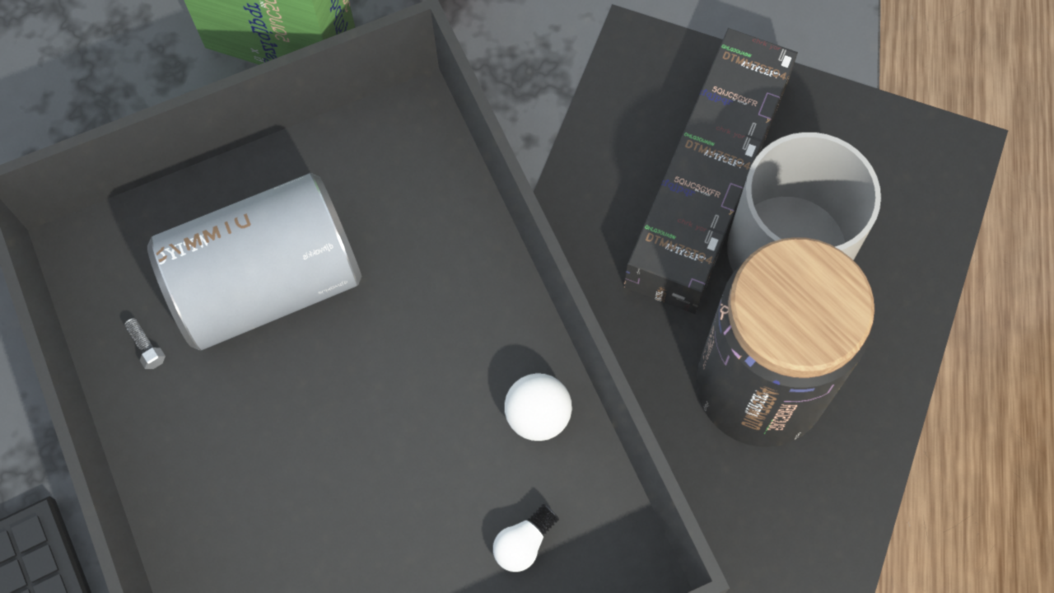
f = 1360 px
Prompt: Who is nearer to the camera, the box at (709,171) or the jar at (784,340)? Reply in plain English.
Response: The jar is the nearer one.

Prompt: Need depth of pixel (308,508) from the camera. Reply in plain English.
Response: 80.8 centimetres, roughly.

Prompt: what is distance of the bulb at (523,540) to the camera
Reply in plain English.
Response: It's about 77.5 centimetres away.

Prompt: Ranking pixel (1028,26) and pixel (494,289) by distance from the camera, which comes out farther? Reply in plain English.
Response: Pixel (1028,26) lies farther out.

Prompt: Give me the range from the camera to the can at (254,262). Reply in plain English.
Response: 78.8 centimetres from the camera.

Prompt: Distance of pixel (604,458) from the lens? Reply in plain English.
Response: Depth: 81.7 centimetres.

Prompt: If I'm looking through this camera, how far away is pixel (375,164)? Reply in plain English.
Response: 88.8 centimetres, roughly.

